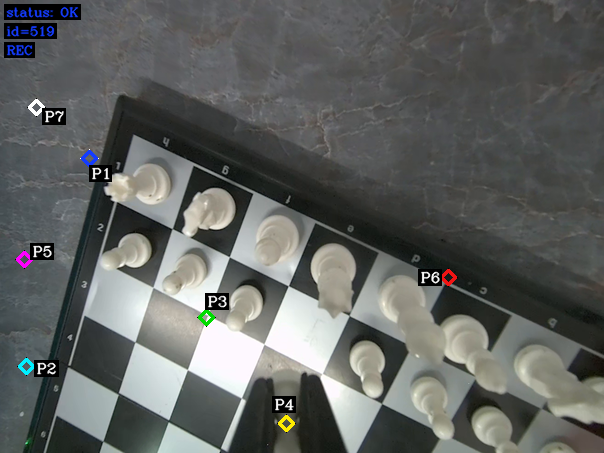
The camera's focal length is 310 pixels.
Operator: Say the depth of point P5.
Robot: 17.8 cm
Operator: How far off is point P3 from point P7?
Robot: 14.5 cm
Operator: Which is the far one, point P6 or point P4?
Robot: point P6
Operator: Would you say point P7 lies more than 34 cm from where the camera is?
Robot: no
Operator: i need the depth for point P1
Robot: 16.4 cm
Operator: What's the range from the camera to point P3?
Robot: 15.6 cm
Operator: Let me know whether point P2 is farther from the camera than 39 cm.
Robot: no
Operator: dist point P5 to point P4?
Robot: 19.2 cm
